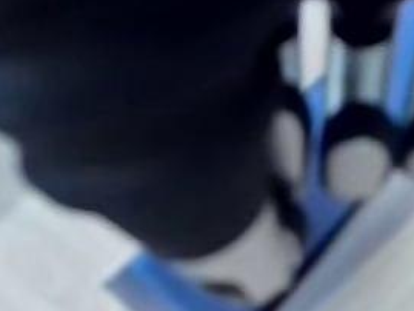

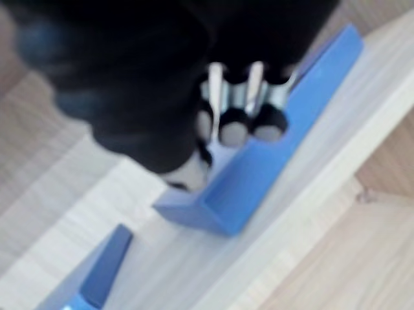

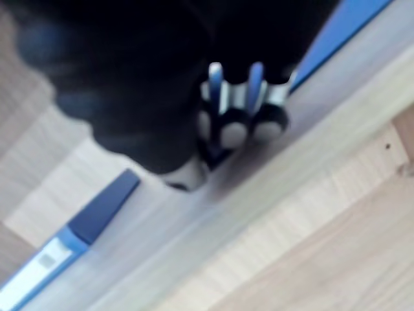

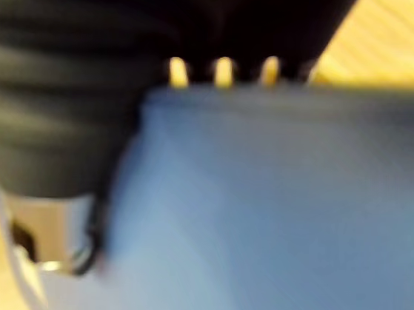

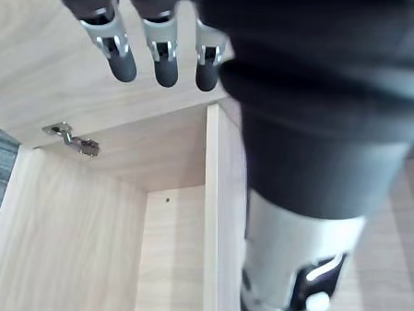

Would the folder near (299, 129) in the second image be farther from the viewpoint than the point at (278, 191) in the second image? yes
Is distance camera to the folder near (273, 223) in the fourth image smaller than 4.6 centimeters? no
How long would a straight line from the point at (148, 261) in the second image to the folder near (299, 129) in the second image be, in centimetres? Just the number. 21.4
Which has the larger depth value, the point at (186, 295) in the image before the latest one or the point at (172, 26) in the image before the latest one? point at (186, 295) in the image before the latest one
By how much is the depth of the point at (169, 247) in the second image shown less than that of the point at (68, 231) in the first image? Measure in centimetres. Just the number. 26.3
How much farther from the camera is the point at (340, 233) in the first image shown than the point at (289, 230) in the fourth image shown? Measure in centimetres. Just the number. 11.8
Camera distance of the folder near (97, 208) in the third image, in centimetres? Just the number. 25.4
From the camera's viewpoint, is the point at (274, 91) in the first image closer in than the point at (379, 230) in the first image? yes
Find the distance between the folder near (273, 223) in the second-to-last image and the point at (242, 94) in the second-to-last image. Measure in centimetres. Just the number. 3.9
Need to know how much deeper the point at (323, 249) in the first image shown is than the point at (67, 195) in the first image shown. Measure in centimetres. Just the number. 11.3
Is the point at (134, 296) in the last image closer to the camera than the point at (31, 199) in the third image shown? no
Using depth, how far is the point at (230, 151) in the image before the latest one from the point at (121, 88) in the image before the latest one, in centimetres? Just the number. 3.8
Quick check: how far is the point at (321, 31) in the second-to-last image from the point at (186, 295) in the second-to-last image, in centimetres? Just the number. 11.1
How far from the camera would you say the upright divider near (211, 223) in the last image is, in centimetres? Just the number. 33.5
